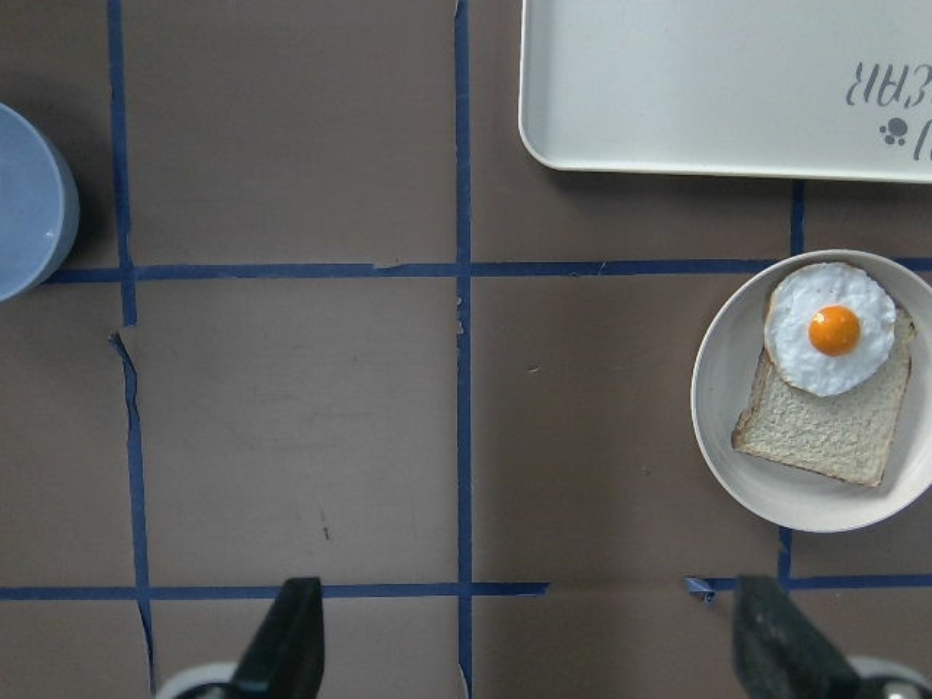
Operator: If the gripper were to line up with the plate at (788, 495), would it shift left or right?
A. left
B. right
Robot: B
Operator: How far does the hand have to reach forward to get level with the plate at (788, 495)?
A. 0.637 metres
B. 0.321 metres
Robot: B
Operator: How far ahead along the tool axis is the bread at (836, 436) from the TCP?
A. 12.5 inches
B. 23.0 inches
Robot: A
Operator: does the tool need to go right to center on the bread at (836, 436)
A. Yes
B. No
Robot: A
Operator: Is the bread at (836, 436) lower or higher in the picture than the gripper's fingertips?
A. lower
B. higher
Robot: B
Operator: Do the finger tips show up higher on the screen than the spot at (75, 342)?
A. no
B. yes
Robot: A
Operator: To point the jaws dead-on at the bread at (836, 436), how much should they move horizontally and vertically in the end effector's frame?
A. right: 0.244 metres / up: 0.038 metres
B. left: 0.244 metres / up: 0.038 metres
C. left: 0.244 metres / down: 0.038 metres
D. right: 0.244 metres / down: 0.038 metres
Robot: D
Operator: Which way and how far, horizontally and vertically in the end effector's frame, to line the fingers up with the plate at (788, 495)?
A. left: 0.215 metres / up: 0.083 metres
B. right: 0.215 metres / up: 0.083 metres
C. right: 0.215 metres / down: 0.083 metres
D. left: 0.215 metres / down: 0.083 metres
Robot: C
